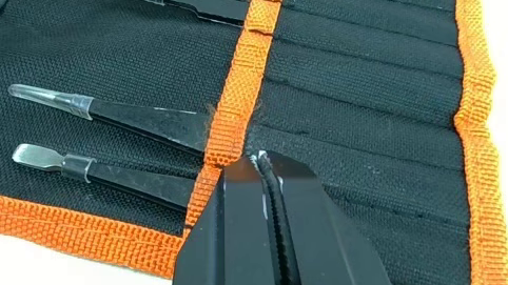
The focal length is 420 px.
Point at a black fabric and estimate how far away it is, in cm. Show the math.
Position in the image: (363, 87)
Endpoints: (259, 103), (460, 96)
Size in the image = √((460 − 259)² + (103 − 96)²) = 201 px
True size ≈ 5.6 cm
Depth = focal length × true size ÷ size in the image = 420 × 5.6 ÷ 201 = 11.7 cm
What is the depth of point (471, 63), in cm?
12.0
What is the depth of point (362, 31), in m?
0.129
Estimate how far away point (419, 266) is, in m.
0.091
